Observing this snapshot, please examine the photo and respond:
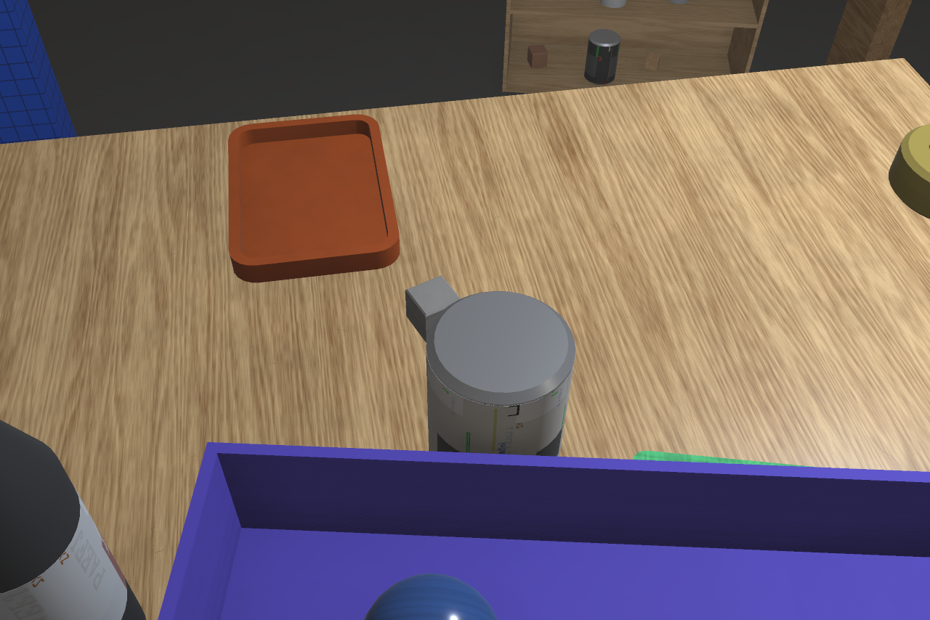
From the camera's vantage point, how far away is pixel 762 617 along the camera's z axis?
466mm

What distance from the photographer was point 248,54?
2272 mm

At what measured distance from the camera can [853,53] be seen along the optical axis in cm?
171.6

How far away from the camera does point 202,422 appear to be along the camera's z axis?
1.798 feet

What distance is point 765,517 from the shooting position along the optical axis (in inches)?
18.36

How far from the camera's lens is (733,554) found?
489mm

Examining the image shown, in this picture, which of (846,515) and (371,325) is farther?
(371,325)

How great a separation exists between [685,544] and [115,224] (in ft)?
1.49

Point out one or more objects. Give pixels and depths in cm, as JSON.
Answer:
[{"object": "block", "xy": [428, 303], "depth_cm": 58.0}]

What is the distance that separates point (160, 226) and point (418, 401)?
0.816ft

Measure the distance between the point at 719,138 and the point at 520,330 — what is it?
375mm

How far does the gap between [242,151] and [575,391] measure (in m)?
0.34

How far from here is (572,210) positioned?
2.243 feet

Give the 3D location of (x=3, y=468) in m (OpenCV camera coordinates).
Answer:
(-0.167, 0.057, 0.331)

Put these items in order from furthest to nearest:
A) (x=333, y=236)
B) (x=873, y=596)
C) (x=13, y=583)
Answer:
(x=333, y=236) → (x=873, y=596) → (x=13, y=583)

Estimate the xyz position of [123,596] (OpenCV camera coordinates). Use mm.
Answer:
(-159, 133, 425)

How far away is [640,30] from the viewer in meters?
2.25

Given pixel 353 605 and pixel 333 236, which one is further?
pixel 333 236
